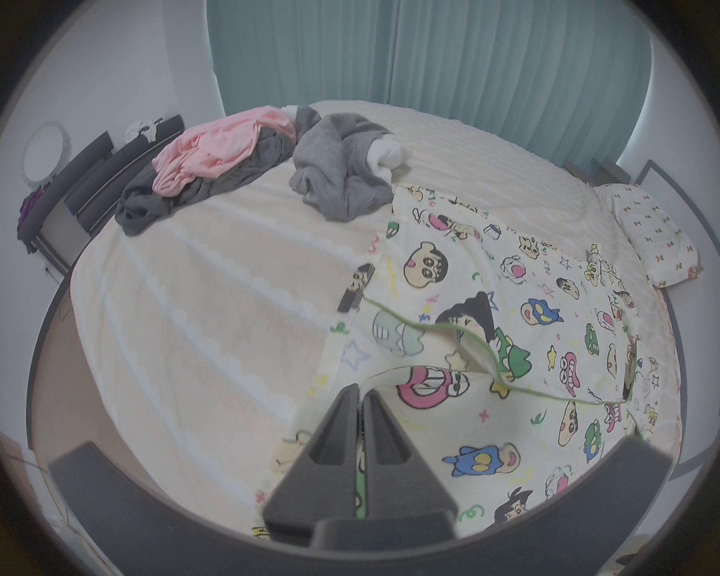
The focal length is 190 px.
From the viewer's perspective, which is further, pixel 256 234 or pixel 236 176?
pixel 236 176

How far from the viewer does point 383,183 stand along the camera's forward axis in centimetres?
25.0

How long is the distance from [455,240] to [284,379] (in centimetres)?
20.9

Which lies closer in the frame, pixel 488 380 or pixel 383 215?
pixel 488 380

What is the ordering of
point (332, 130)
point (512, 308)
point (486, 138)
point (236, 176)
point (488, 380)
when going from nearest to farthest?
point (488, 380)
point (512, 308)
point (332, 130)
point (236, 176)
point (486, 138)

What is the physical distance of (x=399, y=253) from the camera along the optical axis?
0.613 ft

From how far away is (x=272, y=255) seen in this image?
208 mm

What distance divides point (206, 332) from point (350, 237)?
183 mm

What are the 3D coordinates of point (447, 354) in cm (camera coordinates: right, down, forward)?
(7.6, 5.7, 15.4)

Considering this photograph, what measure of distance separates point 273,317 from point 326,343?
57 millimetres

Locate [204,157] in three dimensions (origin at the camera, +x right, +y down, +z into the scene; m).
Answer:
(-0.257, -0.218, 0.233)

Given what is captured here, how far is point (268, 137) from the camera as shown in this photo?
12.20 inches

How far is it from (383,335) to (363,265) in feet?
0.247

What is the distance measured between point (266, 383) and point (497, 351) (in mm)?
189

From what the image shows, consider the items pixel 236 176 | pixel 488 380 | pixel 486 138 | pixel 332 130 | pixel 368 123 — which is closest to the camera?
pixel 488 380

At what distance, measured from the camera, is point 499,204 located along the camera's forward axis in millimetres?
291

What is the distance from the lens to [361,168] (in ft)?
0.790

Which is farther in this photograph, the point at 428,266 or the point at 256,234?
the point at 256,234

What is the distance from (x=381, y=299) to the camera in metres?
0.178

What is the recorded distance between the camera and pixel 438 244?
188 mm

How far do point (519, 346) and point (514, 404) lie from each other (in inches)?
2.15

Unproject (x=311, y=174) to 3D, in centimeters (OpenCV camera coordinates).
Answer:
(-5.7, -13.5, 20.8)

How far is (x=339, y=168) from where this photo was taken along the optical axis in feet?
0.720
